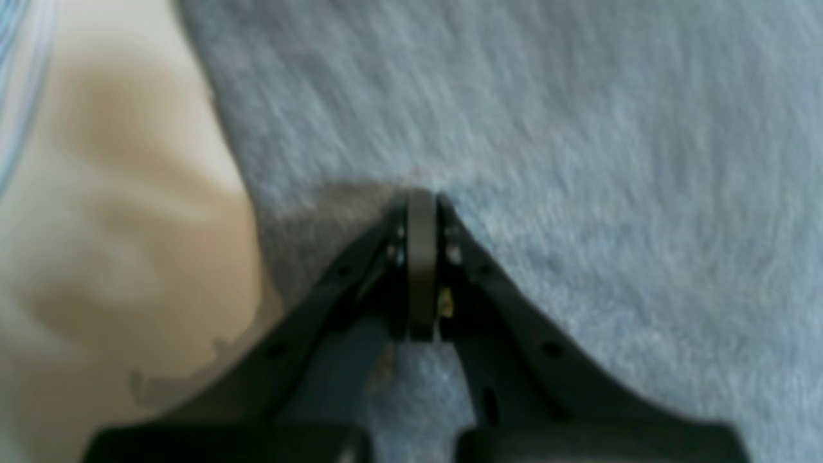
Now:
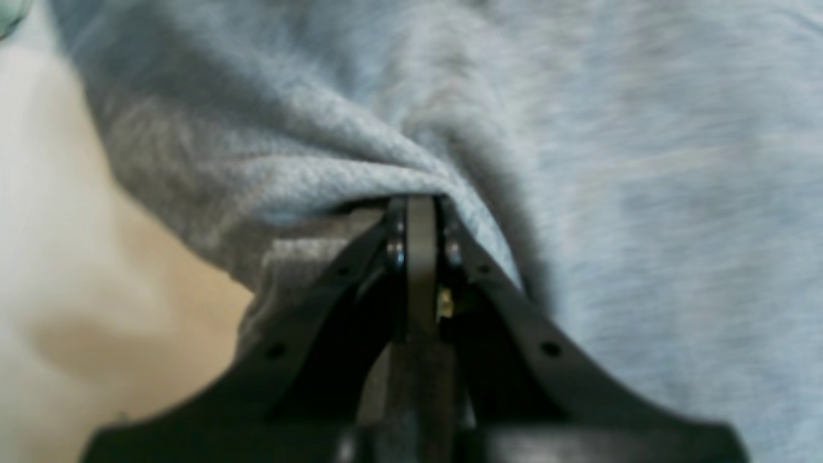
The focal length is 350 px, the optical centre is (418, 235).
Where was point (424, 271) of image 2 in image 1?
moved
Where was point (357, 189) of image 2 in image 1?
moved
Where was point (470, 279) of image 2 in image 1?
on the gripper
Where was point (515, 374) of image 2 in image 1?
on the gripper
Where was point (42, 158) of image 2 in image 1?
out of view
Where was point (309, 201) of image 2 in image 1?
moved
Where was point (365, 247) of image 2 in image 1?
on the gripper
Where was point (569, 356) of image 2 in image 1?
on the gripper
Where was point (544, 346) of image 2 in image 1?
on the gripper
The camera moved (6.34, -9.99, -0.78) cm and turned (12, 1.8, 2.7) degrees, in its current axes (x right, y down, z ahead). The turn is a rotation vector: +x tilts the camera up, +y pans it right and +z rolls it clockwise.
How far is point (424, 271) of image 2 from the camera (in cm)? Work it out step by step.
Match in image 1: it moved, so can't triangulate
Depth ≈ 10.0 cm
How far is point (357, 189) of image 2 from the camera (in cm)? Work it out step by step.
Match in image 1: it moved, so can't triangulate
Depth ≈ 11.3 cm
